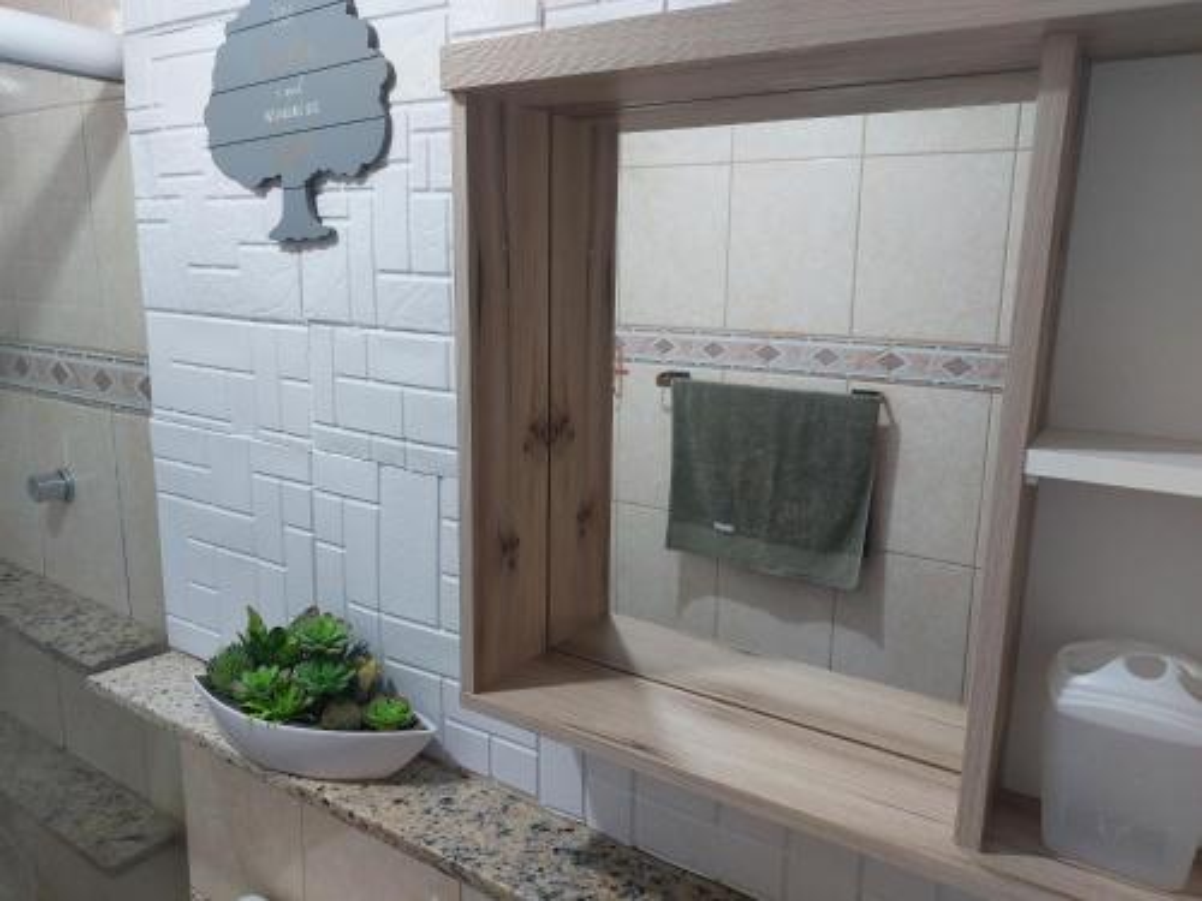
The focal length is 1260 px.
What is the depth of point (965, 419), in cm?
110.5
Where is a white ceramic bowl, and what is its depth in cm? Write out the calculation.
Pixel: (318, 746)
Opposite edges: (222, 731), (417, 755)
Size in pixels = √((417 - 222)² + (755 - 731)²) = 196 px
Physical size ≈ 21.9 cm
Depth = focal length · physical size / size in pixels = 1260 · 21.9 / 196 = 140.8 cm
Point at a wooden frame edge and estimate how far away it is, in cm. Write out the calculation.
Pixel: (1022, 424)
Opposite edges: (972, 842), (1066, 34)
Size in pixels = √((1066 - 972)² + (842 - 34)²) = 813 px
Physical size ≈ 60.1 cm
Depth = focal length · physical size / size in pixels = 1260 · 60.1 / 813 = 93.1 cm
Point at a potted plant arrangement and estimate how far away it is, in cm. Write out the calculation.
Pixel: (311, 700)
Opposite edges: (212, 659), (421, 748)
Size in pixels = √((421 - 212)² + (748 - 659)²) = 227 px
Physical size ≈ 25.7 cm
Depth = focal length · physical size / size in pixels = 1260 · 25.7 / 227 = 142.7 cm
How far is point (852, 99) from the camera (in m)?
1.107
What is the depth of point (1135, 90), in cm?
98.4
